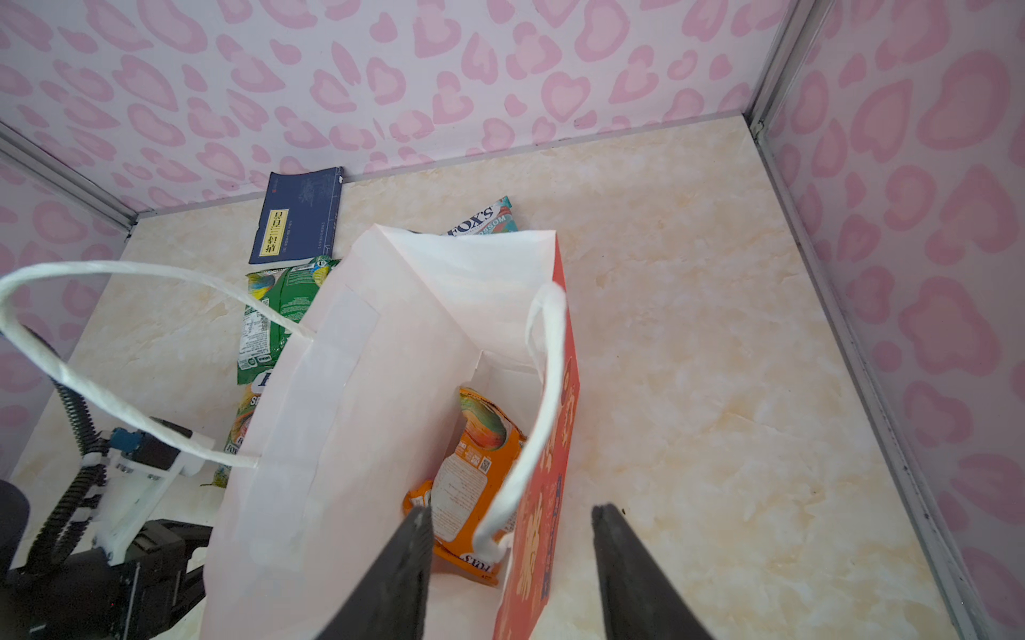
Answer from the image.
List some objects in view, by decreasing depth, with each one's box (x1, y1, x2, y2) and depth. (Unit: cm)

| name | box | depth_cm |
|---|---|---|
| dark blue book | [249, 167, 344, 265] | 60.4 |
| green snack bag | [237, 256, 340, 385] | 52.1 |
| orange snack bag | [403, 387, 525, 586] | 33.2 |
| white paper bag | [202, 227, 557, 640] | 23.4 |

